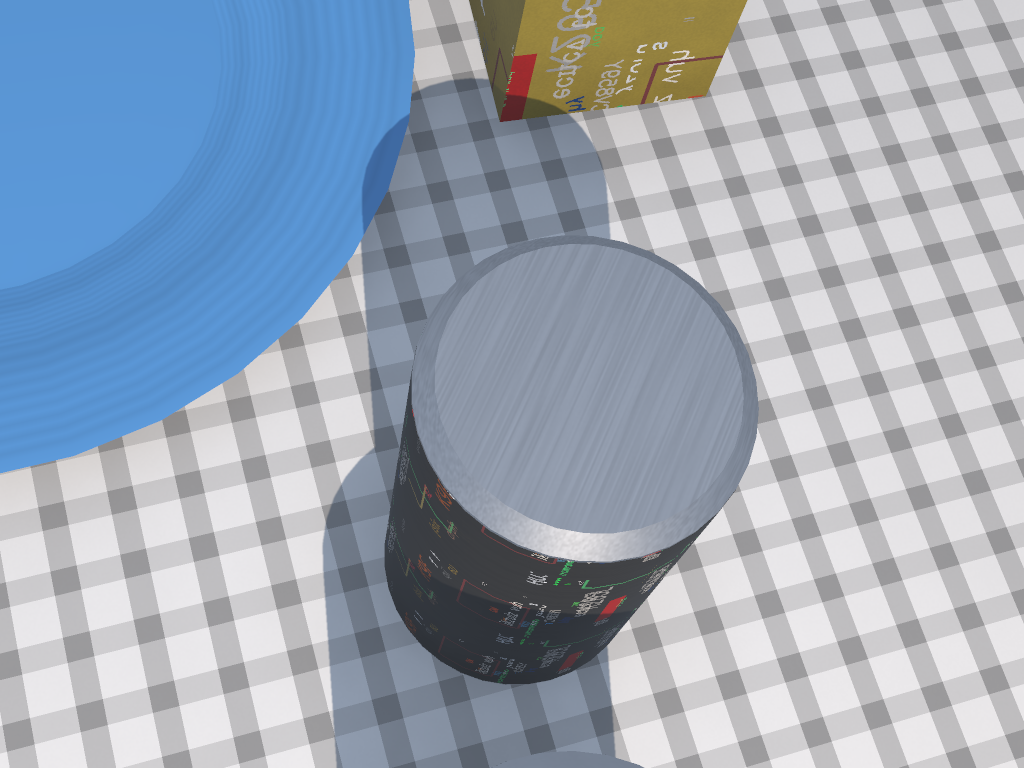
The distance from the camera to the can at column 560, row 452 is 26.7 centimetres.
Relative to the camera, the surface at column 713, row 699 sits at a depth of 37.8 centimetres.
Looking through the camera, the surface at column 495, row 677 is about 36.2 centimetres away.
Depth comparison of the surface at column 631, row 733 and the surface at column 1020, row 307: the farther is the surface at column 1020, row 307.
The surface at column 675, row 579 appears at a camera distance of 38.9 centimetres.
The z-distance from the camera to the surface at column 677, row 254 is 42.6 centimetres.
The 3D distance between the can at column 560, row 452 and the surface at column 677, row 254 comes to 17.1 centimetres.
